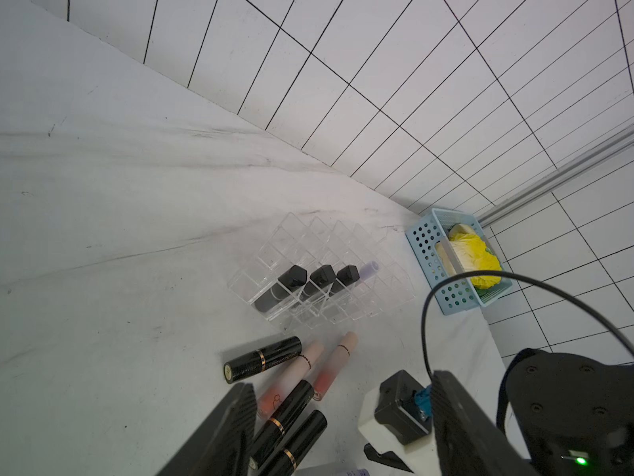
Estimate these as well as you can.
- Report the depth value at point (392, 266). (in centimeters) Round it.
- 51 centimeters
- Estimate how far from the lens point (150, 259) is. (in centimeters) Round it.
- 26 centimeters
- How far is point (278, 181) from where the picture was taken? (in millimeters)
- 421 millimeters
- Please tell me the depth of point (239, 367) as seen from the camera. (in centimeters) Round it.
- 25 centimeters
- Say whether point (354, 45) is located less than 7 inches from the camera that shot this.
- no
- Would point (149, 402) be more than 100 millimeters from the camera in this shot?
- yes
